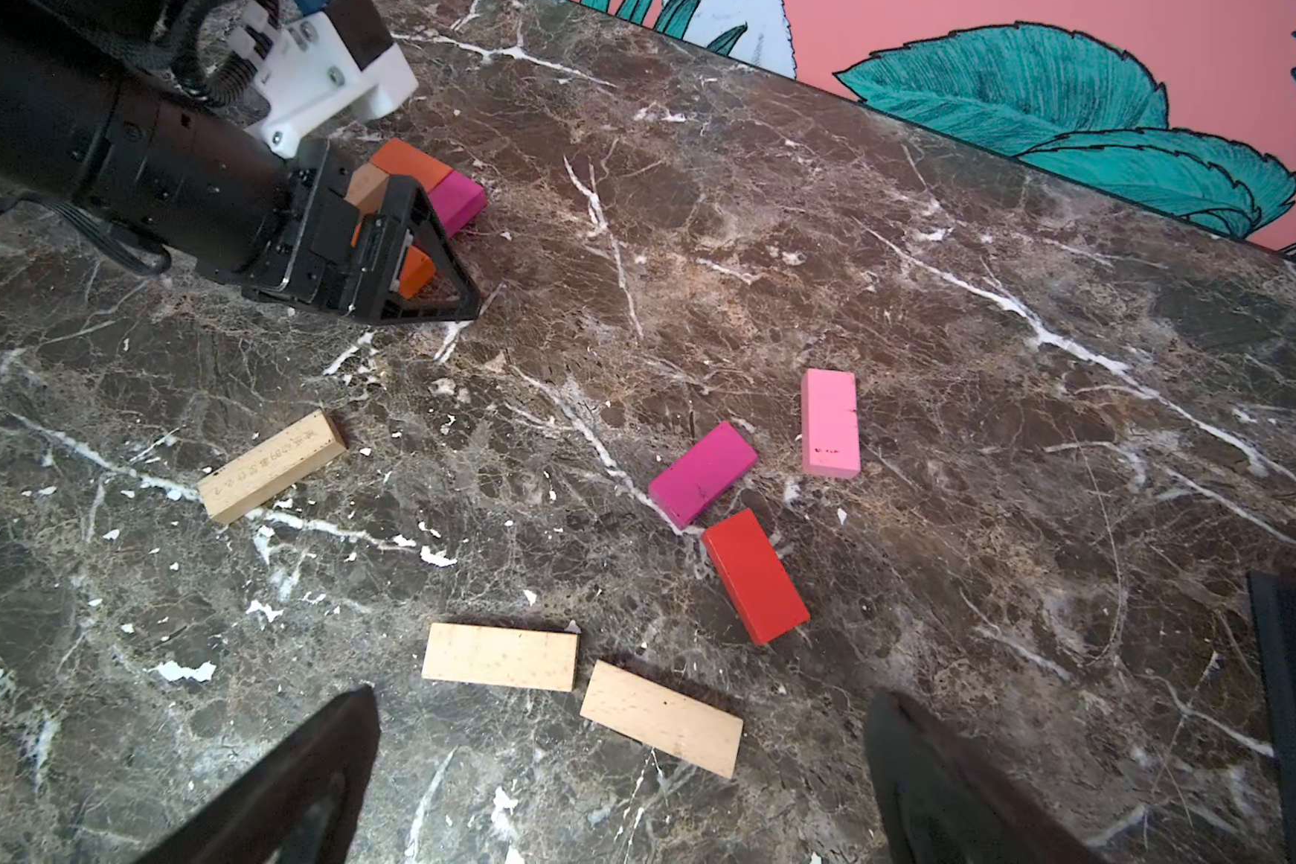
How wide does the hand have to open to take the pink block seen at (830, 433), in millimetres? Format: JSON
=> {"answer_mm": 34}
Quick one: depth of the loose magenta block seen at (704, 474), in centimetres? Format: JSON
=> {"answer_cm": 28.6}
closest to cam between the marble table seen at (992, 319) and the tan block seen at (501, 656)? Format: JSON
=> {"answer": "tan block"}
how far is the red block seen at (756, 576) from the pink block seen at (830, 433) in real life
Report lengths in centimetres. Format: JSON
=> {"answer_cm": 9.2}
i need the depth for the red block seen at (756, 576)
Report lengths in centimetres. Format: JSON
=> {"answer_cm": 26.4}
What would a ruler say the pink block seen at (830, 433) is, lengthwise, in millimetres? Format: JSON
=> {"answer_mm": 64}
